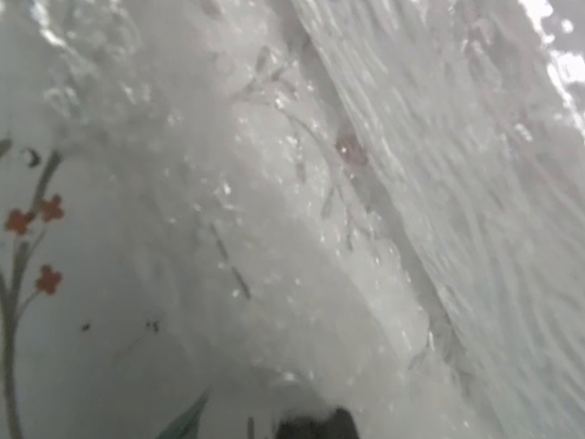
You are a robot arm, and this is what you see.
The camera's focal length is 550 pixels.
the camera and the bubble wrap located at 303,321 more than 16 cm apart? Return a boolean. false
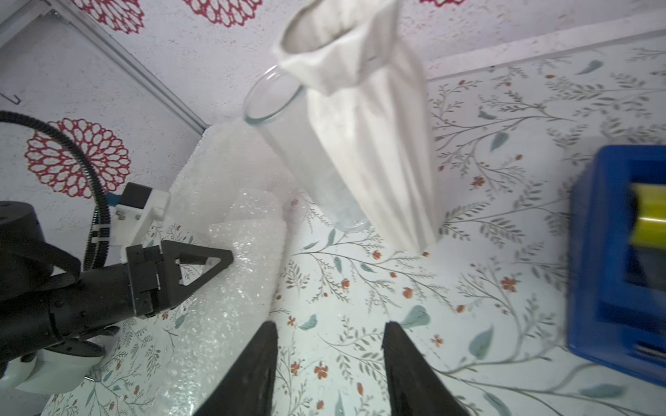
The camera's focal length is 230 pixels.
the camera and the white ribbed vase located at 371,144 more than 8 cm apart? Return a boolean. true
